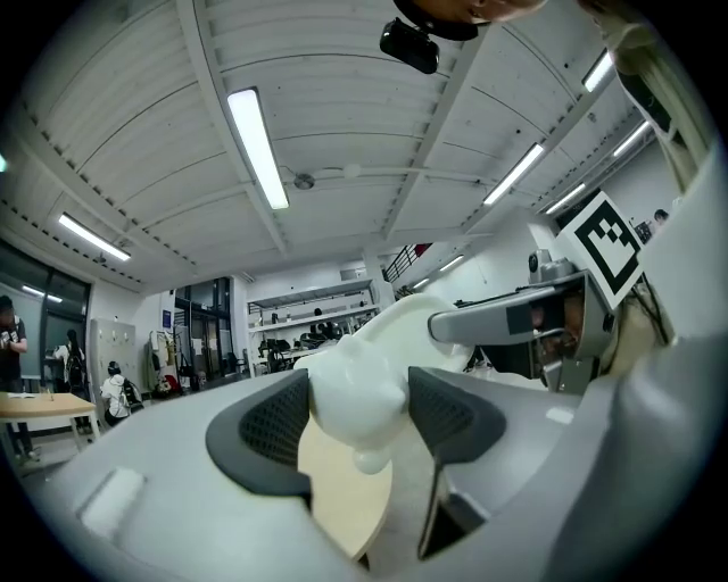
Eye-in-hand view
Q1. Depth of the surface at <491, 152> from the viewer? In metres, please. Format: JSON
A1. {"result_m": 1.69}

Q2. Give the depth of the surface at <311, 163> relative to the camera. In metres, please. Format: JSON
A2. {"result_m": 1.58}

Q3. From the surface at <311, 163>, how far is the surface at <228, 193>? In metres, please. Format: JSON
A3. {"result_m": 1.04}

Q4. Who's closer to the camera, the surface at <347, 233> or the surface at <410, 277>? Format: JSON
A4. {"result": "surface at <347, 233>"}

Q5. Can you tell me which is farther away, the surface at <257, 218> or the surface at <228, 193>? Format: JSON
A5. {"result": "surface at <257, 218>"}

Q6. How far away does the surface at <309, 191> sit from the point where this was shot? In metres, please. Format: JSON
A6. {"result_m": 1.98}

